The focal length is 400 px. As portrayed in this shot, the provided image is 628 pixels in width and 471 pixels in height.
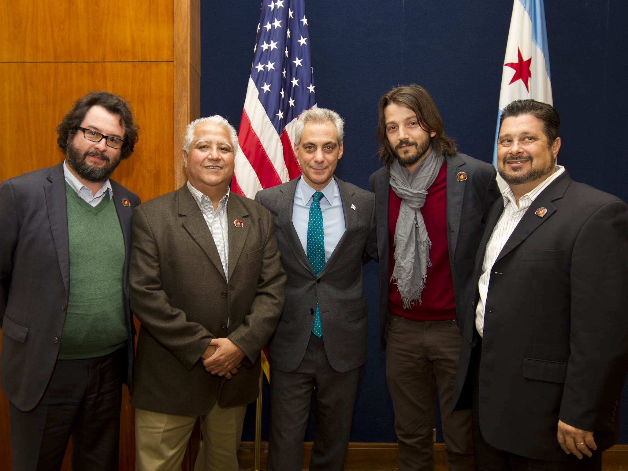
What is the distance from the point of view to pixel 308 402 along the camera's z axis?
7.07 feet

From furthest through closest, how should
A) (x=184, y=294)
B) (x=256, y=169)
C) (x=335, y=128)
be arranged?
(x=256, y=169), (x=335, y=128), (x=184, y=294)

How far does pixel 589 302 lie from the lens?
1374 millimetres

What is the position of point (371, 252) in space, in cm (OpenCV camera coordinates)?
(34, 10, 236)

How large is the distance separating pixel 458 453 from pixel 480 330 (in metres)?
0.85

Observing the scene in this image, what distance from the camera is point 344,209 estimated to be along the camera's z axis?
2168 millimetres

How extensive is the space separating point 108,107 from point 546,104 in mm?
2050

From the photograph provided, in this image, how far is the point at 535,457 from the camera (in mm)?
1498

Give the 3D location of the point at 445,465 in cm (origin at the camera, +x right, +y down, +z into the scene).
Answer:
(102, 178, 310)

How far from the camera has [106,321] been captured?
1.87 metres

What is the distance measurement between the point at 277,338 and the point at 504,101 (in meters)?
2.19

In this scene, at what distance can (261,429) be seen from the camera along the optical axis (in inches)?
125

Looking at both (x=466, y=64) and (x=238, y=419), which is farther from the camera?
(x=466, y=64)

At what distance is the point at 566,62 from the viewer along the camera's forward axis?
9.75ft

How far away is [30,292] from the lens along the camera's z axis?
1780 mm

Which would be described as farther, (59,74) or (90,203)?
(59,74)

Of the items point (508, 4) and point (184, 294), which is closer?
point (184, 294)

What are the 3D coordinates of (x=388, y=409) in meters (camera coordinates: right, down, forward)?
(0.59, 1.36, 3.16)

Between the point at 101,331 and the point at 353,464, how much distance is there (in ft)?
7.43

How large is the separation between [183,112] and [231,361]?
5.39ft

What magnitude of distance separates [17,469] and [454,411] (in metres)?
2.05

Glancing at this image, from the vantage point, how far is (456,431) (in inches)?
83.9

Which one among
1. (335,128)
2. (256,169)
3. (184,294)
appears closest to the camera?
(184,294)
